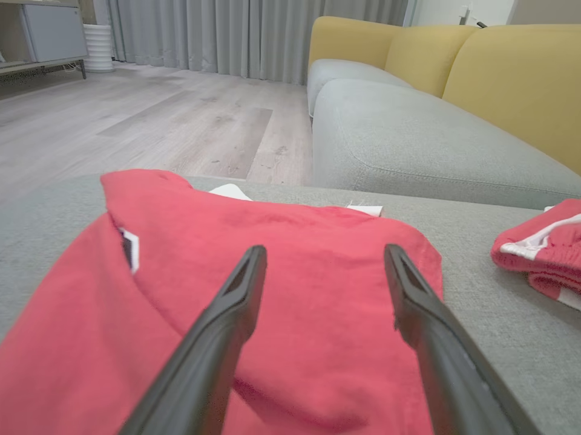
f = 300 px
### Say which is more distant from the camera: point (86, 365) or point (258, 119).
Point (258, 119)

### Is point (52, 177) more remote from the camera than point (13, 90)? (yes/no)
No

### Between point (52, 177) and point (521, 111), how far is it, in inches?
Approximately 59.9 in

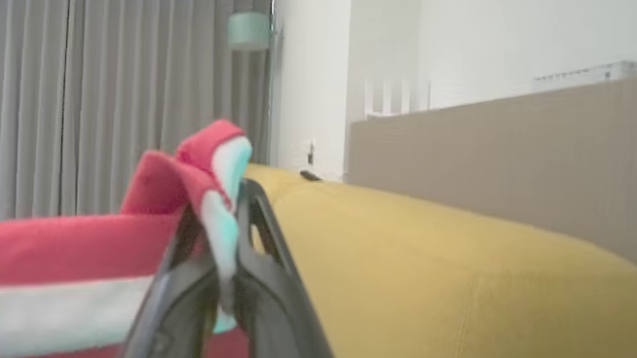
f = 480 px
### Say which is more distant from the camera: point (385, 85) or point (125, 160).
Point (125, 160)

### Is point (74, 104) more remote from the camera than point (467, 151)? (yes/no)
Yes

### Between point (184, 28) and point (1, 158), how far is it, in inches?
Approximately 65.5 in

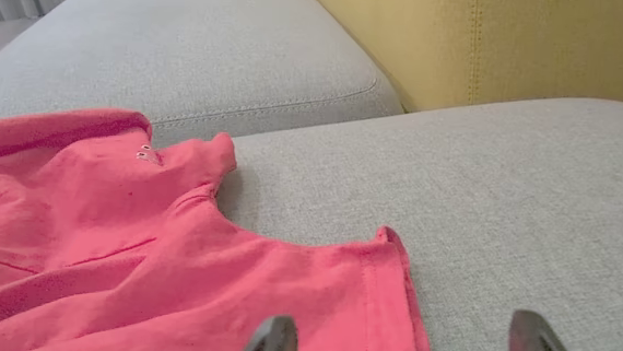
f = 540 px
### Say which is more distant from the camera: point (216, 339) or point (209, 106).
Point (209, 106)

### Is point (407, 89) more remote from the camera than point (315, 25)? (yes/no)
No

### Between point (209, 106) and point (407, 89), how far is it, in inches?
Approximately 9.9 in

